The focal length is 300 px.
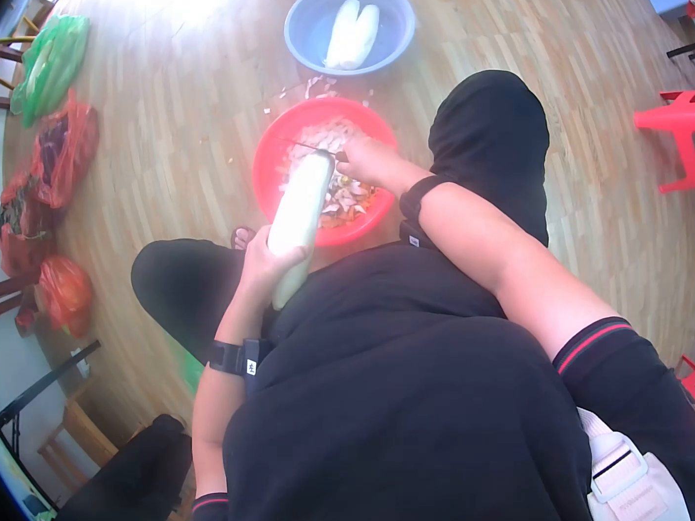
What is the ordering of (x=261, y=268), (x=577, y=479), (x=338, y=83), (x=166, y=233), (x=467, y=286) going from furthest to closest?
(x=166, y=233) > (x=338, y=83) > (x=261, y=268) > (x=467, y=286) > (x=577, y=479)

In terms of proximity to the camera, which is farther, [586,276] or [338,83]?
[586,276]

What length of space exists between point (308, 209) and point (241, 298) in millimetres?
153

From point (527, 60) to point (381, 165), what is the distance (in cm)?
69.7

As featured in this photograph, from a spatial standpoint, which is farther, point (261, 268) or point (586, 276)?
point (586, 276)

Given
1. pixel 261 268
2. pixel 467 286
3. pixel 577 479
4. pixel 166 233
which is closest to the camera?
pixel 577 479

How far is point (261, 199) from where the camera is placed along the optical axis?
0.638 metres

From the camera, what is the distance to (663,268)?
73.3 centimetres

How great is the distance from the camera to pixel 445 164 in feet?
1.139

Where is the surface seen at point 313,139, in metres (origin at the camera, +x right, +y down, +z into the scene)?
(-0.089, -0.283, 0.677)

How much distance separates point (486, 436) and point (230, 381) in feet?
0.905

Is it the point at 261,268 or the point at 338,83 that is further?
the point at 338,83

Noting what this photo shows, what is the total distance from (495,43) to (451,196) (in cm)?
70.9

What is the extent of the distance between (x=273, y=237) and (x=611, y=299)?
43.76 inches

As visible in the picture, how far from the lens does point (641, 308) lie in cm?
77.2

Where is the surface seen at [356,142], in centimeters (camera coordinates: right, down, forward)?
(0.9, -16.7, 40.8)

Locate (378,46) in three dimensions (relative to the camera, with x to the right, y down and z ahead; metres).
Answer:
(0.055, -0.563, 0.649)

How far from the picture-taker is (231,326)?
34.3cm

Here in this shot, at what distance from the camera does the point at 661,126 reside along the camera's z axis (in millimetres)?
610

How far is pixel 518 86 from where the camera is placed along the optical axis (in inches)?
11.02

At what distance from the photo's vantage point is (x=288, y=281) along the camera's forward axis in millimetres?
395

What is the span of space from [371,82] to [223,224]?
1.696 ft

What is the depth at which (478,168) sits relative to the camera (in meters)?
0.311
